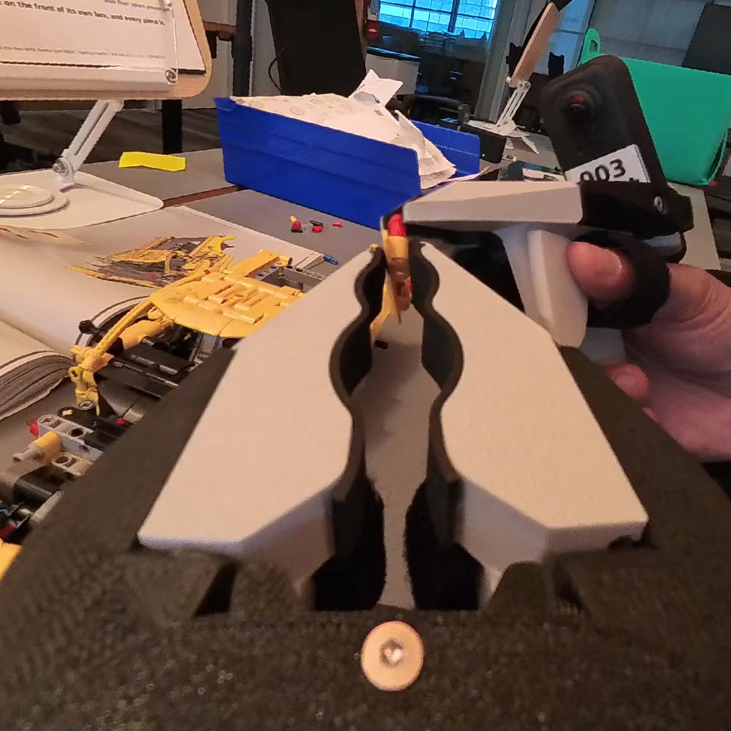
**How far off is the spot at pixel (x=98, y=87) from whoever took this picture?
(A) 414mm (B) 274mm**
A

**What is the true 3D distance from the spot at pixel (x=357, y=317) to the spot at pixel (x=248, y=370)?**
24mm

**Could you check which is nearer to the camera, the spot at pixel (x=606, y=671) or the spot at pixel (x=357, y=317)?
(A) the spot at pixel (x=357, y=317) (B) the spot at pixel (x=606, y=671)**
B

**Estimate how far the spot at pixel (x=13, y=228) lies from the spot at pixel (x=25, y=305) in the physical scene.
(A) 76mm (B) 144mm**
B

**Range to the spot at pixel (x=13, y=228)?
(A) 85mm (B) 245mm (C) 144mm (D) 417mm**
D

